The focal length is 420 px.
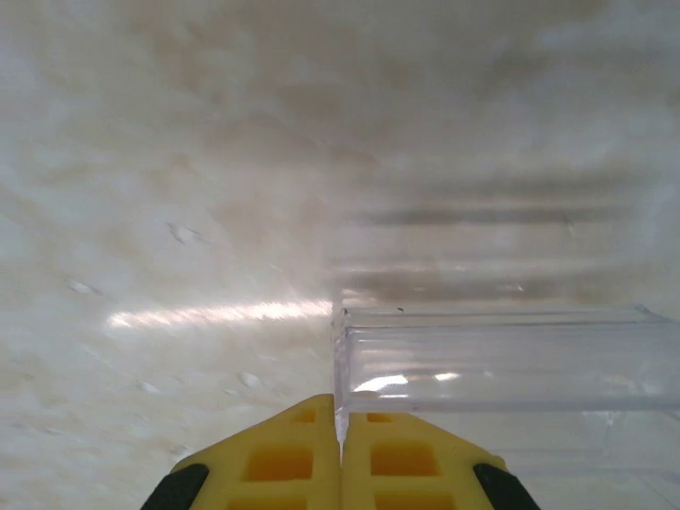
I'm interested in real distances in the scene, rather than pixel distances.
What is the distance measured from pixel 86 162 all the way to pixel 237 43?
7.2cm

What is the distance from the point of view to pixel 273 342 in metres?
0.184

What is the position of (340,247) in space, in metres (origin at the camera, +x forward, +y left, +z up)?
(0.168, 0.000, 0.005)

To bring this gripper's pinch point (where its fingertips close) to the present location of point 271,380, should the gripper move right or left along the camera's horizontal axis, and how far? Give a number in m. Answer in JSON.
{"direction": "left", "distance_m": 0.032}

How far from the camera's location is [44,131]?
15.0 cm

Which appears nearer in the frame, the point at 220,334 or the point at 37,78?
the point at 37,78

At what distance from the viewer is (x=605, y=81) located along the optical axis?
5.83 inches

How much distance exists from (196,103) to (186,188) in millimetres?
31

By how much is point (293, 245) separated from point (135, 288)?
2.72 inches

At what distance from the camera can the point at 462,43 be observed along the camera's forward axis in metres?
0.143

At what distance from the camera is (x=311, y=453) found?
0.069 meters

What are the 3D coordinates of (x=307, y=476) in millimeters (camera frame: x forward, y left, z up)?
(70, 6, -37)

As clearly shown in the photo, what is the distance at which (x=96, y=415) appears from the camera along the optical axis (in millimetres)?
196

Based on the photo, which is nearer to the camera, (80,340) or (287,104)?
(287,104)

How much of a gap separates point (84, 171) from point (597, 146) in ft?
0.635

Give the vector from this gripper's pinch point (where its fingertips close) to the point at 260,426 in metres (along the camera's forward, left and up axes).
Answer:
(-0.017, 0.015, 0.005)

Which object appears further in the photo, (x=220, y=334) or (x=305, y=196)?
(x=220, y=334)

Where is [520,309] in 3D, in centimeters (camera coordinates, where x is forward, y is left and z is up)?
(18.0, -7.8, -2.2)

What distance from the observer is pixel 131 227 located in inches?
6.46

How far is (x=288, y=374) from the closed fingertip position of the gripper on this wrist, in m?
0.101

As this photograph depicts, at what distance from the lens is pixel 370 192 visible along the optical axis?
16.1 cm

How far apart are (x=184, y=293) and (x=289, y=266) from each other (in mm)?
46

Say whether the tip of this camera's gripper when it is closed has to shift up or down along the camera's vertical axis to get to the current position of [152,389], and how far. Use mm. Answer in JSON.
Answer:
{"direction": "down", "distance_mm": 25}

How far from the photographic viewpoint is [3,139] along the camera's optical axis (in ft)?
0.496

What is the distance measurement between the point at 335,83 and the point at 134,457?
0.198m
